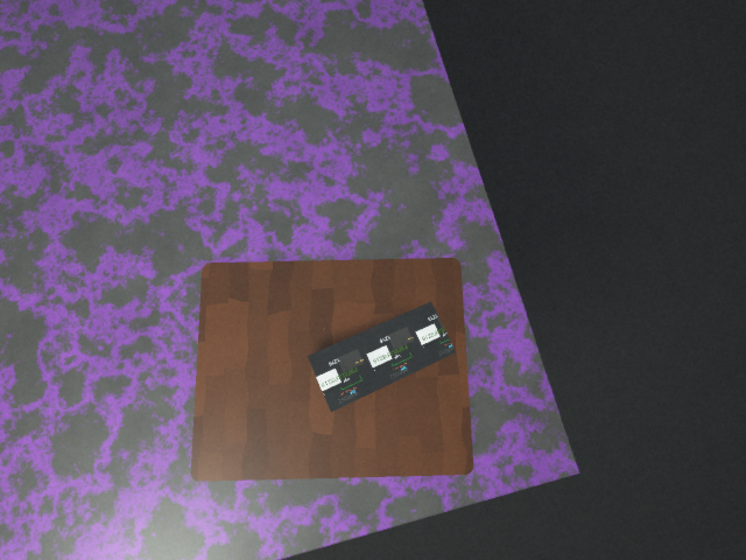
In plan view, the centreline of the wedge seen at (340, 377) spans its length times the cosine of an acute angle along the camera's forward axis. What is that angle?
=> ~64°
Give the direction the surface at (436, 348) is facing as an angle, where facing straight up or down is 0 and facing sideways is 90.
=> ~9°
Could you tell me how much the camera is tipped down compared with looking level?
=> ~78°
